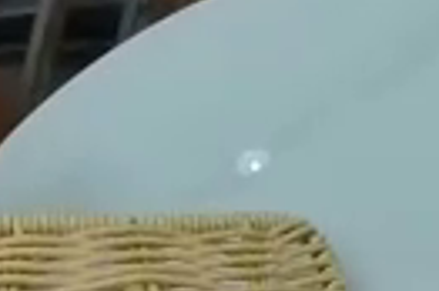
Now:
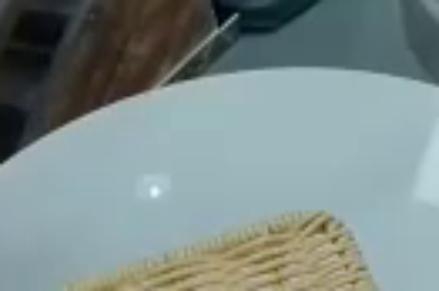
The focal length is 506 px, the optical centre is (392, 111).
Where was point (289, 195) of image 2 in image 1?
[305, 89]
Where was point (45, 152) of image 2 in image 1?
[59, 102]
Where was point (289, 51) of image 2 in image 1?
out of view
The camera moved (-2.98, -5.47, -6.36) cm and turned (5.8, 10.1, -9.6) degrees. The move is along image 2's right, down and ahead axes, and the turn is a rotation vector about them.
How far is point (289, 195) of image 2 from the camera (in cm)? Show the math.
In image 1: (305, 89)
Lens distortion: small
With the camera's turn undone = (305, 89) rotated by (-5.8, -10.1, 9.6) degrees = (211, 118)
Disparity in x = 211 - 289 = -78 px
Pixels from centre = 211 - 392 = -181 px
Depth = (focal length * move right - pixels from centre * move ahead) / disparity = (506 * (-2.98) - (-181) * (-6.36)) / (-78) = (-1507.88 - 1151.16) / (-78) = -2659.04 / (-78) = 34.1 cm
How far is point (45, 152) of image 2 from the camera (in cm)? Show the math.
In image 1: (59, 102)
Lens distortion: too large to triangulate
Depth ~ 36.5 cm
